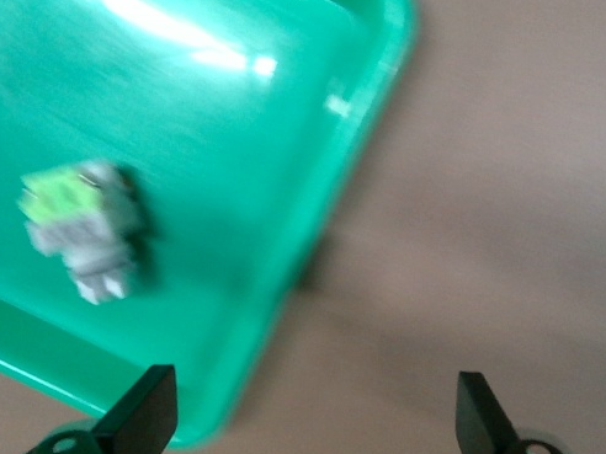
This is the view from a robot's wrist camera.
Along the gripper's axis, how far is the shallow green plastic tray at x=218, y=55 ahead of the jaws in centimeters? Round it. Spell it out.
Answer: Seven centimetres.
What lateral offset do the fingertips have to make up to be aligned with the shallow green plastic tray at x=218, y=55 in centimeters? Round it. Spell it out.
Answer: Left five centimetres.
How far do you have to raise or lower the gripper, in its own frame, to point straight at the shallow green plastic tray at x=218, y=55 in centimeters? Round it. Spell it out.
Answer: Up thirteen centimetres.
